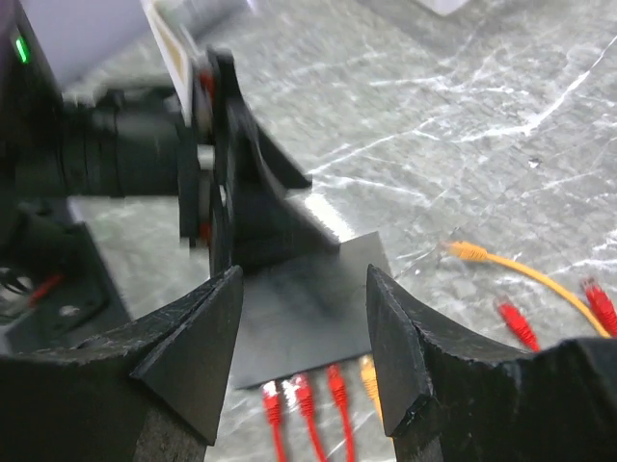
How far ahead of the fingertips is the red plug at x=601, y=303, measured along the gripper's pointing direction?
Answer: 71 millimetres
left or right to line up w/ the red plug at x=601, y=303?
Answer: Right
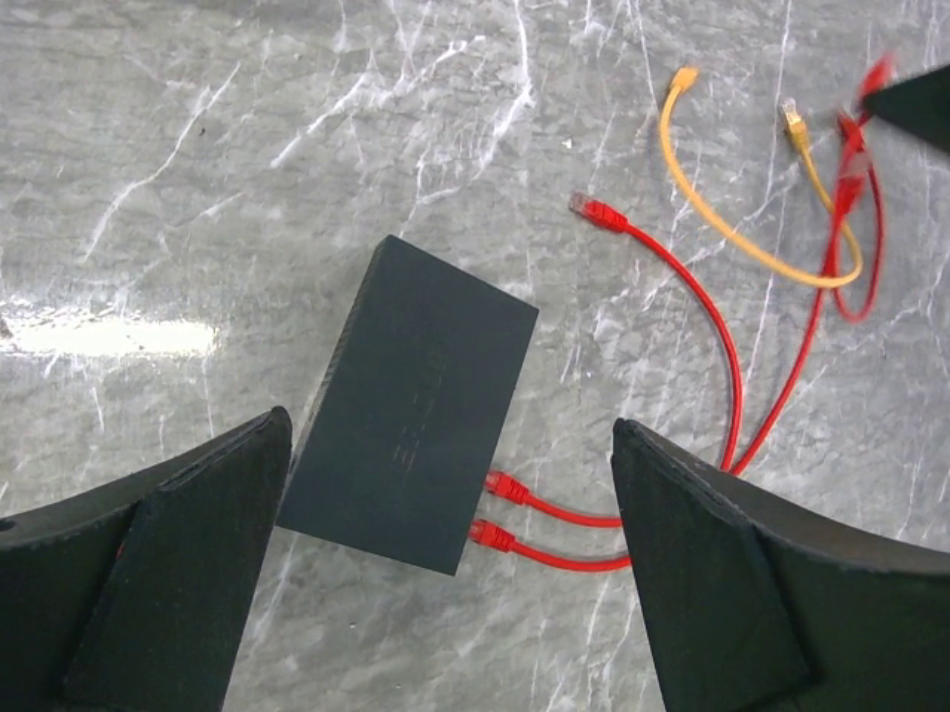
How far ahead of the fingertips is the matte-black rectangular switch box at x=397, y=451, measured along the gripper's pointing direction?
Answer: 73 millimetres
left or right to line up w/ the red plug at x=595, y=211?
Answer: Right
